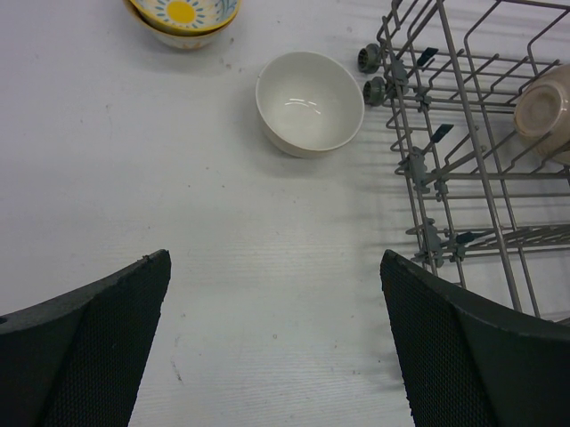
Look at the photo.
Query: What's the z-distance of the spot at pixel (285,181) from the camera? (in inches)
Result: 15.3 inches
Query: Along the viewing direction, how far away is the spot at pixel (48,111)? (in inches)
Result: 13.7 inches
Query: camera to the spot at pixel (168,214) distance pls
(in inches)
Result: 13.8 inches
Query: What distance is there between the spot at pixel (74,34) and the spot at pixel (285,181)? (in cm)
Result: 28.2 centimeters
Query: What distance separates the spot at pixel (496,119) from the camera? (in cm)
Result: 48.6 centimeters
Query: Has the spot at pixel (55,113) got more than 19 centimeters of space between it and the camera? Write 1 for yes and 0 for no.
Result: 1
